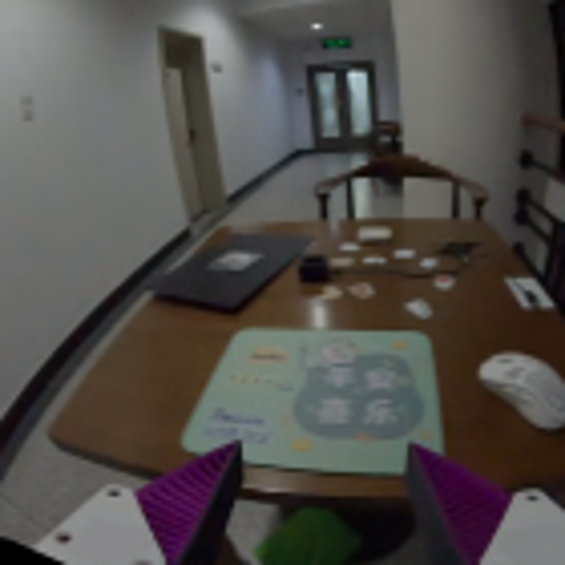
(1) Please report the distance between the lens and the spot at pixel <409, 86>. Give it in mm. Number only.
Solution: 1538
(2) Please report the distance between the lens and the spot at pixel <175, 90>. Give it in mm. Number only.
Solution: 3143
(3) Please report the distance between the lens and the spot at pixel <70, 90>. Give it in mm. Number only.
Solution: 1613
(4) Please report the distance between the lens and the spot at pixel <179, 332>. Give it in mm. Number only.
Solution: 525
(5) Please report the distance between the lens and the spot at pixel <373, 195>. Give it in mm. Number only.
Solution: 4073
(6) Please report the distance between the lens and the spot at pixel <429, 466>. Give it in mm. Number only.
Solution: 116
